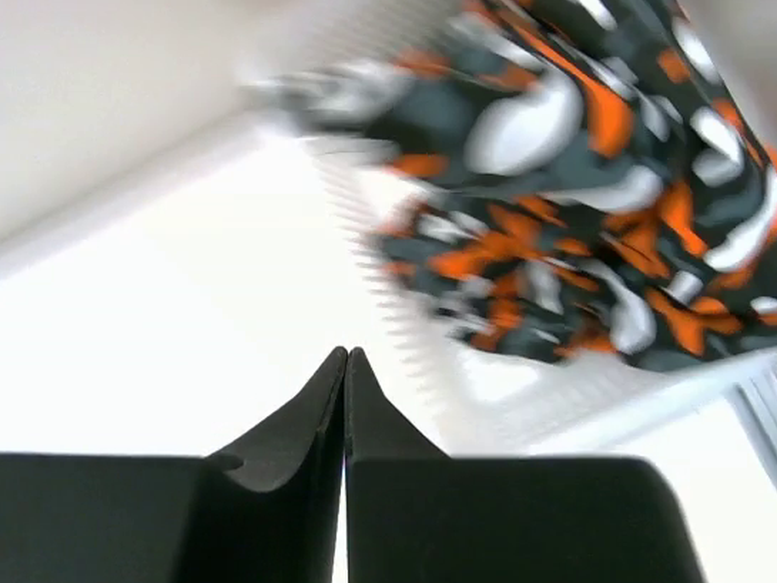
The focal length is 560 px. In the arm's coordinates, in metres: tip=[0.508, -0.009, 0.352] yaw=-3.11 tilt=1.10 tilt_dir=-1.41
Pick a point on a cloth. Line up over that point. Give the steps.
Cloth: at (585, 257)
Where the gripper would land: (456, 390)
Error right in the picture ≈ 0.093 m
Error up in the picture ≈ 0.081 m
Picture right, in the arm's axes = (cos(yaw), sin(yaw)) = (cos(-3.11), sin(-3.11)) = (-1.000, -0.032)
Picture up, in the arm's axes = (-sin(yaw), cos(yaw)) = (0.032, -1.000)
Move = error right · picture right + error up · picture up = 0.093 · (-1.000, -0.032) + 0.081 · (0.032, -1.000) = (-0.090, -0.084) m
Goal = tip + move = (0.508, -0.009) + (-0.090, -0.084) = (0.418, -0.093) m
Distance to move = √((-0.090)² + (-0.084)²) = 0.123 m
Already lined up (within 0.02 m)? 0.123 ≥ 0.02, so no
